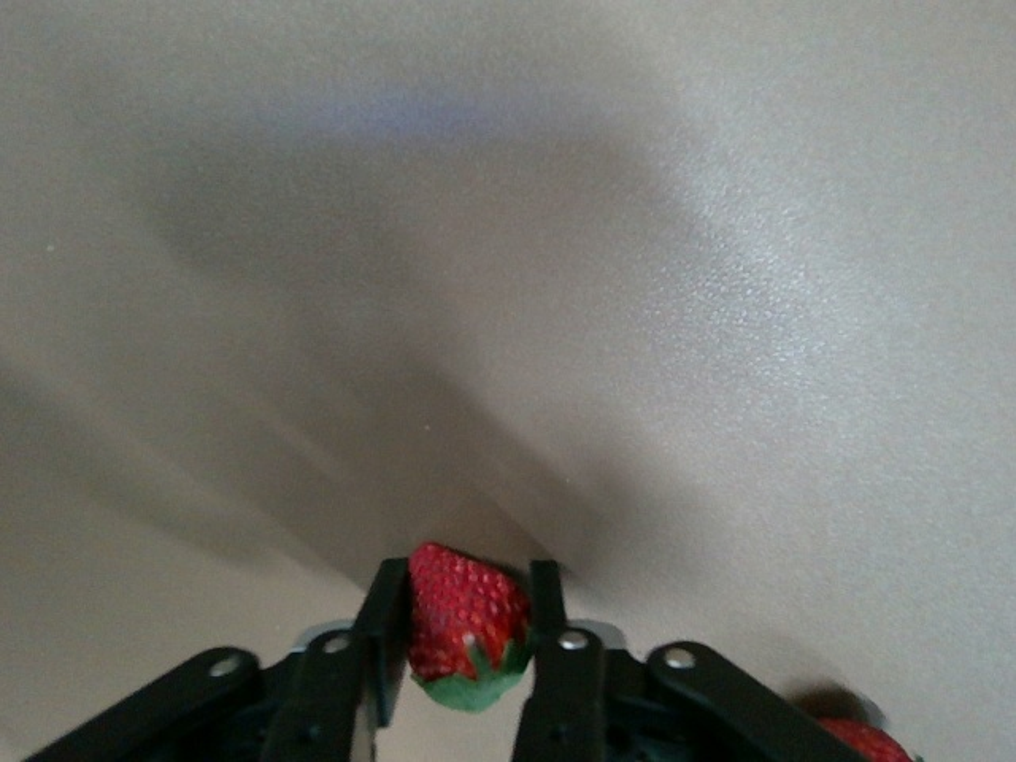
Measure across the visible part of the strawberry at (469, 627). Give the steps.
True size: about 3.2 cm
Edge pixels: (468, 710), (470, 559)
Apparent size = sqrt((470 - 468)^2 + (710 - 559)^2) = 151 px
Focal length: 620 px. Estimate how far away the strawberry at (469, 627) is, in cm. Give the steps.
Distance = focal length * true size / apparent size = 620 * 3.2 / 151 = 13.1 cm
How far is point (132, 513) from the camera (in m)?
0.158
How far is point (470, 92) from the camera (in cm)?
12.1
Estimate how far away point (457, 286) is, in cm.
13.3
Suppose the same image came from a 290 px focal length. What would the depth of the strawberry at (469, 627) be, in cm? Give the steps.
Distance = focal length * true size / apparent size = 290 * 3.2 / 151 = 6.1 cm
